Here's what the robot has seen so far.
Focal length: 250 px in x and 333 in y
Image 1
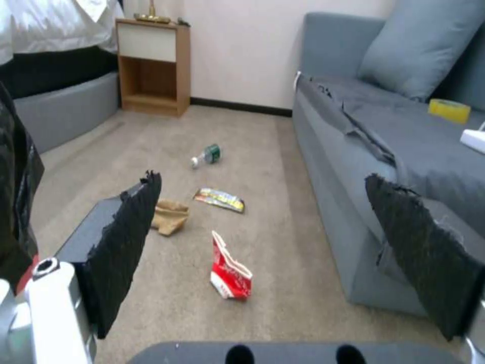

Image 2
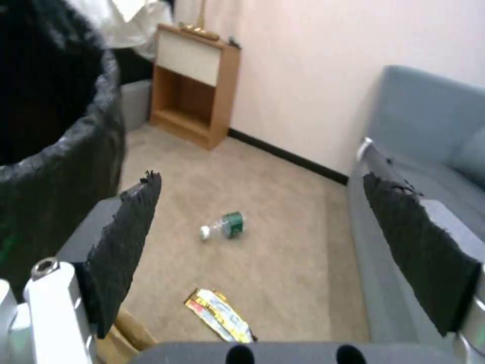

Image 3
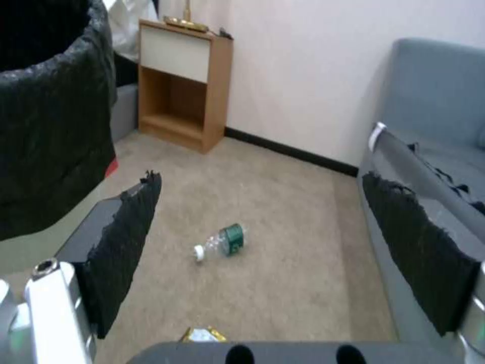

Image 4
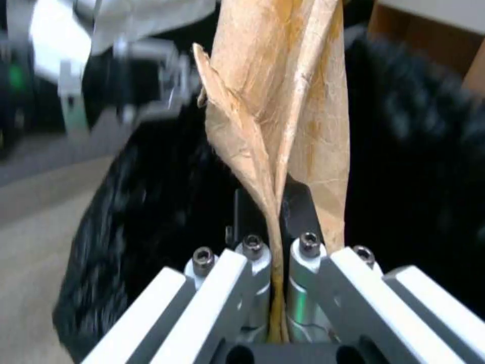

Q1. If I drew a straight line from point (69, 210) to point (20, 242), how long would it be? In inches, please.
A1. around 5 inches

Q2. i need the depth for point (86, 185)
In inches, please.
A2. around 30 inches

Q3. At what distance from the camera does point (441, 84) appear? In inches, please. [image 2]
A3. around 47 inches

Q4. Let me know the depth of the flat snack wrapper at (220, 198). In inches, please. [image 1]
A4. around 38 inches

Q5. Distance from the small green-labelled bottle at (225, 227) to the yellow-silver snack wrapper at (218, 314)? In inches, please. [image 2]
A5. around 10 inches

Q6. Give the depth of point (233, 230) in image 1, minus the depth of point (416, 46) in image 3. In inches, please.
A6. -11 inches

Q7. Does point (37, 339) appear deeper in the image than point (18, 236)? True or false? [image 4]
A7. false

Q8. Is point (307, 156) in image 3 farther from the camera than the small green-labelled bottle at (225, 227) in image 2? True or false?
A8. true

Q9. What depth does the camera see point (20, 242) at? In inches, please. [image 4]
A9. around 24 inches

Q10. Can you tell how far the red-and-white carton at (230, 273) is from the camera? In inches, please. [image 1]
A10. around 26 inches

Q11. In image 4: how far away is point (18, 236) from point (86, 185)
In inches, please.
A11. around 7 inches

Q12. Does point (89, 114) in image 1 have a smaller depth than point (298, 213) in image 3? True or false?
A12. false

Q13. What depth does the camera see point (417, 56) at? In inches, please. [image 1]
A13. around 44 inches

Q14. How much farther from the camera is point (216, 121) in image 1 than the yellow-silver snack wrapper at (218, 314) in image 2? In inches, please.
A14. 44 inches

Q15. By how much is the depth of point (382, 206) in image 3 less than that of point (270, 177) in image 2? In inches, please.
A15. 50 inches

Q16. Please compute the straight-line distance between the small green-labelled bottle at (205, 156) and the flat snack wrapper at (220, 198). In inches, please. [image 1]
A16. around 11 inches

